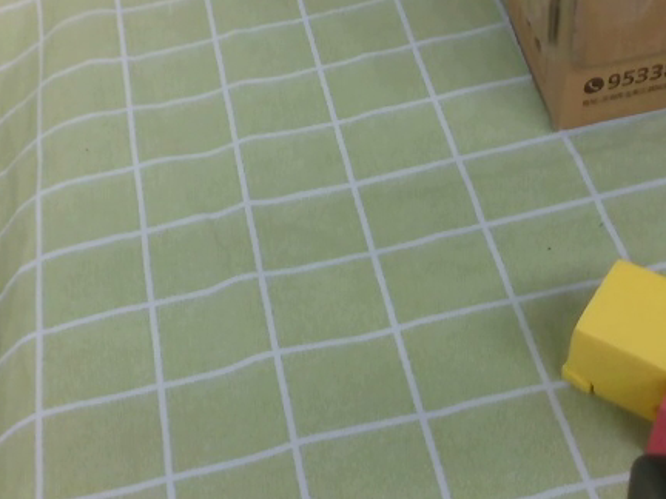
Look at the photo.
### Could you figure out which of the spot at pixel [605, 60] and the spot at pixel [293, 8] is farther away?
spot at pixel [293, 8]

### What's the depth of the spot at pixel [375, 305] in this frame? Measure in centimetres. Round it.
38

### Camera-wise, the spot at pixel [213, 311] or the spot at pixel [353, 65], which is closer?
spot at pixel [213, 311]

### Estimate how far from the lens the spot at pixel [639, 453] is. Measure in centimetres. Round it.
33

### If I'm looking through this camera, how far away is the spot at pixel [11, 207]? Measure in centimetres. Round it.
46

